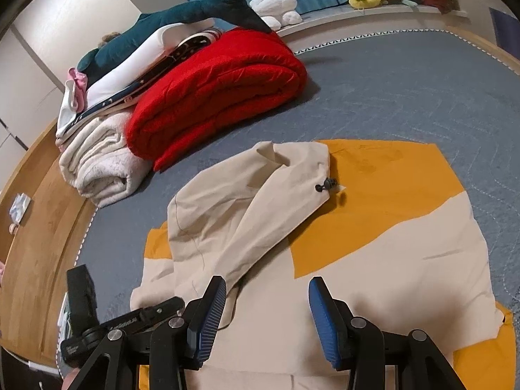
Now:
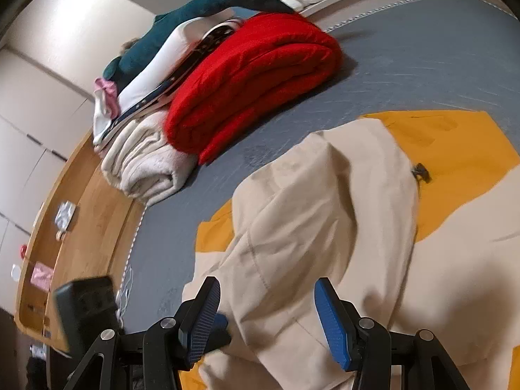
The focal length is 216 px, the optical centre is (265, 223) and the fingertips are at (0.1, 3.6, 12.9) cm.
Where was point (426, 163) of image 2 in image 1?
[367, 188]
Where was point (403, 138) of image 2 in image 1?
[348, 164]
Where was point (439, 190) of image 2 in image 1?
[376, 213]
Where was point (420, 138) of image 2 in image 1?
[365, 165]
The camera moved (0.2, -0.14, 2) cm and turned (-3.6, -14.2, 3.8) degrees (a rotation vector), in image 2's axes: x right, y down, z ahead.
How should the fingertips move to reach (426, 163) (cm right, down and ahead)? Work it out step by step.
Same point in image 1: (367, 188)
Lens distortion: too large to triangulate
Depth by eye ≈ 18.9 cm
Right of the camera ≈ 18.5 cm
Down from the camera ≈ -6.9 cm
Offset = (right, down, depth) − fingertips = (18.5, -6.9, 18.9) − (0.1, 3.6, 12.9) = (18.4, -10.5, 6.0) cm
Between the fingers? no
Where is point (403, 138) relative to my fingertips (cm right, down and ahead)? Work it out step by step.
Same point in image 1: (348, 164)
Lens distortion: too large to triangulate
Depth by eye ≈ 22.1 cm
Right of the camera ≈ 17.8 cm
Down from the camera ≈ -11.0 cm
Offset = (right, down, depth) − fingertips = (17.8, -11.0, 22.1) − (0.1, 3.6, 12.9) = (17.7, -14.6, 9.2) cm
Between the fingers? no
